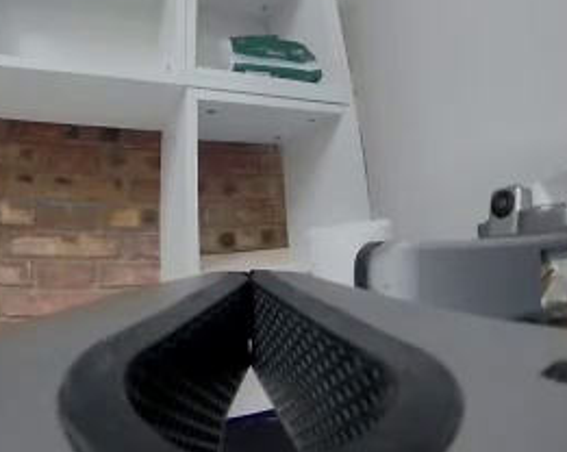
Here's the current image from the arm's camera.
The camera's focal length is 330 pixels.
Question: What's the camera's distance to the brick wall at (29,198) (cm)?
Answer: about 56.4 cm

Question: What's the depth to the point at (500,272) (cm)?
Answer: about 12.5 cm

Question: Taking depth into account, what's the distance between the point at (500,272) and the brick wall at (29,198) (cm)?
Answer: about 73.6 cm

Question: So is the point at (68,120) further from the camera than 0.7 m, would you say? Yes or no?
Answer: no

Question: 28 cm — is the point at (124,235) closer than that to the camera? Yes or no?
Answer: no

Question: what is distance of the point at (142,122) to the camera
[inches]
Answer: about 22.1 in

